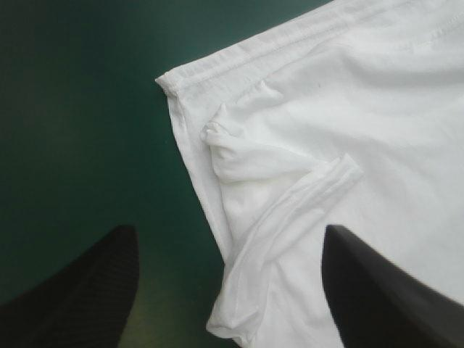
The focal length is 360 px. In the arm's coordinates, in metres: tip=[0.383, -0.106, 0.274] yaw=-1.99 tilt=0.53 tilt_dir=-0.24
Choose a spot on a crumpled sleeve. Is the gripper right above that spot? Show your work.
Crumpled sleeve: at (290, 203)
Going straight down, the gripper lands at: (254, 226)
Error right in the picture ~ 0.030 m
Error up in the picture ~ 0.018 m
Picture right, in the arm's axes = (cos(yaw), sin(yaw)) = (cos(-1.99), sin(-1.99)) = (-0.407, -0.913)
Picture up, in the arm's axes = (-sin(yaw), cos(yaw)) = (0.913, -0.407)
Move = error right * picture right + error up * picture up = 0.030 * (-0.407, -0.913) + 0.018 * (0.913, -0.407) = (0.004, -0.035) m
Goal = tip + move = (0.383, -0.106) + (0.004, -0.035) = (0.387, -0.141) m
Length of the move = sqrt(0.004**2 + (-0.035)**2) = 0.035 m
Lined up (within 0.02 m)? 0.035 >= 0.02, so no
